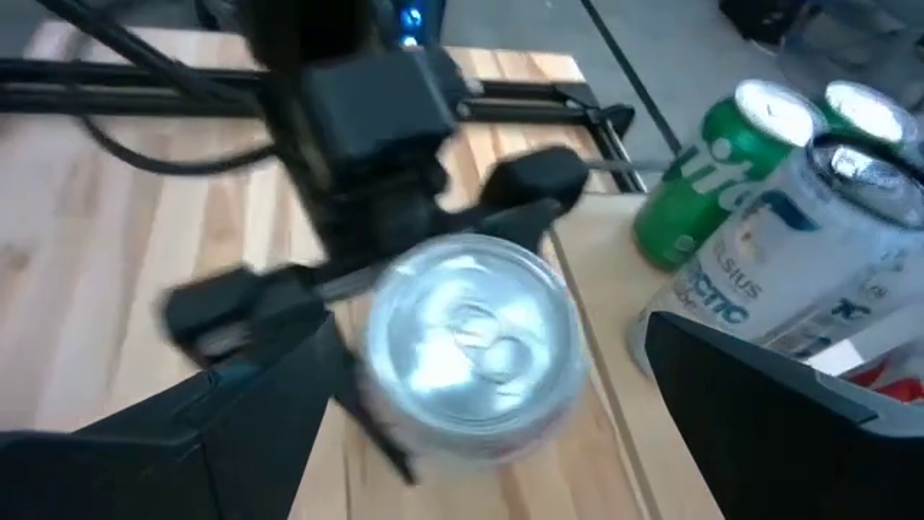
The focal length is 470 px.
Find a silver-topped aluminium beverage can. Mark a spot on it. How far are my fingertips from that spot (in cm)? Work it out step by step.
Where the fingertips would meet: pixel (504, 335), depth ≈ 10.9 cm
Silver-topped aluminium beverage can: pixel (832, 215), depth ≈ 16.9 cm
Ahead = object depth - fingertip depth = 16.9 - 10.9 = 6.0 cm
Right of the fingertips ≈ 12.6 cm
Down from the fingertips ≈ -3.3 cm
Distance = √(ahead² + right² + down²) = √(6.0² + 12.6² + (-3.3)²) = 14.3 cm
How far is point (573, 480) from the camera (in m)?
0.383
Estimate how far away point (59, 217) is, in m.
0.444
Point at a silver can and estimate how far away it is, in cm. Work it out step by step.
Location: (477, 361)
Opposite edges: (477, 234), (477, 461)
Span in the image = 461 - 234 = 227 px
Real span ≈ 6.1 cm
Depth = focal length × real span / span in the image = 470 × 6.1 / 227 = 12.6 cm
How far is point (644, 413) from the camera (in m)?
0.271
